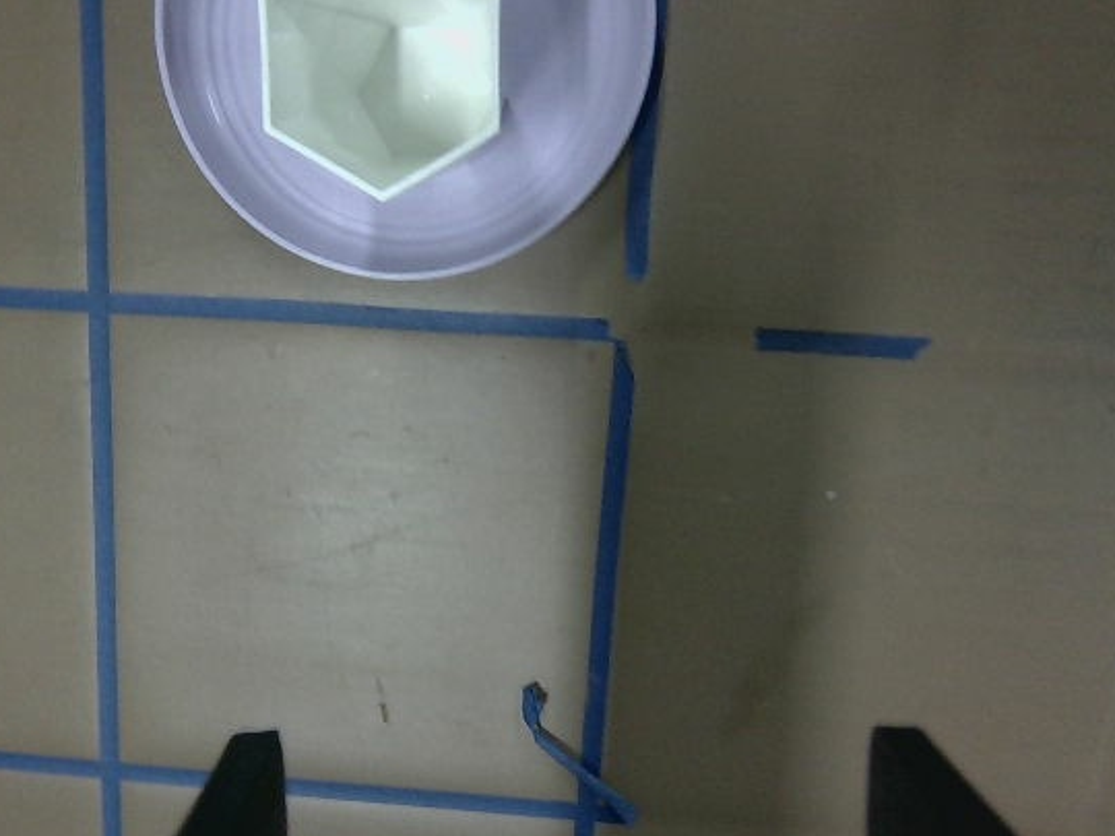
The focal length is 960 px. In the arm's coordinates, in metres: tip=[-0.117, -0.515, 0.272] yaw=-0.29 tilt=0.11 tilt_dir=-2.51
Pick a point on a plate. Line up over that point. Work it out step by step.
Plate: pixel (564, 155)
Spot straight below the gripper: (576, 403)
Gap right in the picture ≈ -0.005 m
Gap up in the picture ≈ 0.109 m
Picture right, in the arm's axes = (cos(yaw), sin(yaw)) = (cos(-0.29), sin(-0.29)) = (0.958, -0.286)
Picture up, in the arm's axes = (-sin(yaw), cos(yaw)) = (0.286, 0.958)
Move = gap right × picture right + gap up × picture up = -0.005 × (0.958, -0.286) + 0.109 × (0.286, 0.958) = (0.026, 0.106) m
New position = tip + move = (-0.117, -0.515) + (0.026, 0.106) = (-0.091, -0.409) m
Distance to move = √(0.026² + 0.106²) = 0.109 m
Already lined up (within 0.02 m)? 0.109 ≥ 0.02, so no
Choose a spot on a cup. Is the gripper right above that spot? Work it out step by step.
Cup: pixel (385, 73)
Spot straight below the gripper: (576, 403)
Gap right in the picture ≈ -0.081 m
Gap up in the picture ≈ 0.144 m
Picture right, in the arm's axes = (cos(yaw), sin(yaw)) = (cos(-0.29), sin(-0.29)) = (0.958, -0.286)
Picture up, in the arm's axes = (-sin(yaw), cos(yaw)) = (0.286, 0.958)
Move = gap right × picture right + gap up × picture up = -0.081 × (0.958, -0.286) + 0.144 × (0.286, 0.958) = (-0.036, 0.161) m
New position = tip + move = (-0.117, -0.515) + (-0.036, 0.161) = (-0.153, -0.354) m
Distance to move = √((-0.036)² + 0.161²) = 0.165 m
Lined up (within 0.02 m)? 0.165 ≥ 0.02, so no
